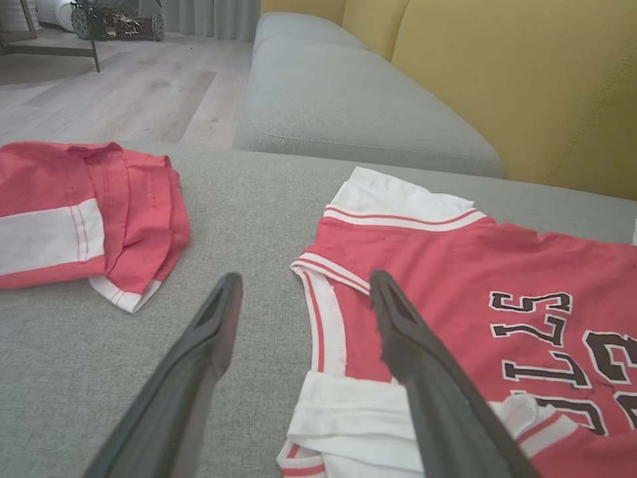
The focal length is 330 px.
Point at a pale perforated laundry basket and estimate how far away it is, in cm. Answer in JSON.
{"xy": [10, 18], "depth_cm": 211.9}
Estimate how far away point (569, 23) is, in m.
0.59
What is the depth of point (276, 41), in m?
1.27
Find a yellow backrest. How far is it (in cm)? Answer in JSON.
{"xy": [585, 80], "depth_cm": 55.3}
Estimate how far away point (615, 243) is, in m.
0.34
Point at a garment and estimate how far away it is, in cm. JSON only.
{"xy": [66, 213], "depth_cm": 22.1}
